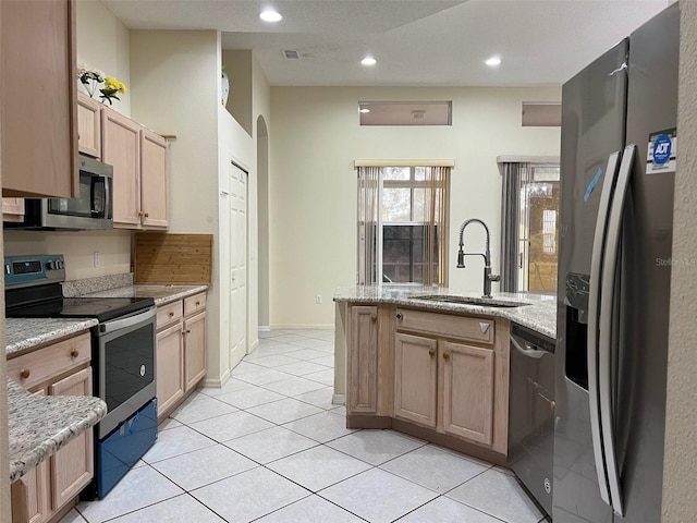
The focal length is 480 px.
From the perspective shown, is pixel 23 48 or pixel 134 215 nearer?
pixel 23 48

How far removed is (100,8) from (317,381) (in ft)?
11.1

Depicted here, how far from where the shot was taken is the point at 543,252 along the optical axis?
6566 millimetres

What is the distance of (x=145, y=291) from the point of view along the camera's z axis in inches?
137

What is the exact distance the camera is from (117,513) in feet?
7.18

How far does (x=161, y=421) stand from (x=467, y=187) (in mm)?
4822

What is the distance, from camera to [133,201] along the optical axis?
11.2 feet

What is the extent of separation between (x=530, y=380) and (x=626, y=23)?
3940mm

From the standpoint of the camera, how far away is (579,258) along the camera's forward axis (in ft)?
4.81

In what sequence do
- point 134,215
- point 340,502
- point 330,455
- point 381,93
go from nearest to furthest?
point 340,502 < point 330,455 < point 134,215 < point 381,93

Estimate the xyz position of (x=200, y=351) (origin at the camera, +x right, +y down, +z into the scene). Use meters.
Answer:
(-1.19, 0.73, 3.88)

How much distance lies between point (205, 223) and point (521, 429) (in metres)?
2.88

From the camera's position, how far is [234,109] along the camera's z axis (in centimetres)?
508

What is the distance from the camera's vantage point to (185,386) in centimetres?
351

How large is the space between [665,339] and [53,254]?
3.14m

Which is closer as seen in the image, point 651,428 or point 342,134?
point 651,428

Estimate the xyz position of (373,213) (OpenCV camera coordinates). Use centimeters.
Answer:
(33, -66, 651)

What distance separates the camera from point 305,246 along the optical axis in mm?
6574

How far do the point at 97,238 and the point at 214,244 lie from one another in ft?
2.90

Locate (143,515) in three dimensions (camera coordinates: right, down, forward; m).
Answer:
(-0.93, 1.15, 2.17)

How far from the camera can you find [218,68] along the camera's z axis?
3.99 metres

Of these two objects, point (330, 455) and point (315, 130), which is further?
point (315, 130)

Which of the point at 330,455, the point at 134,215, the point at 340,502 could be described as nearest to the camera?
the point at 340,502
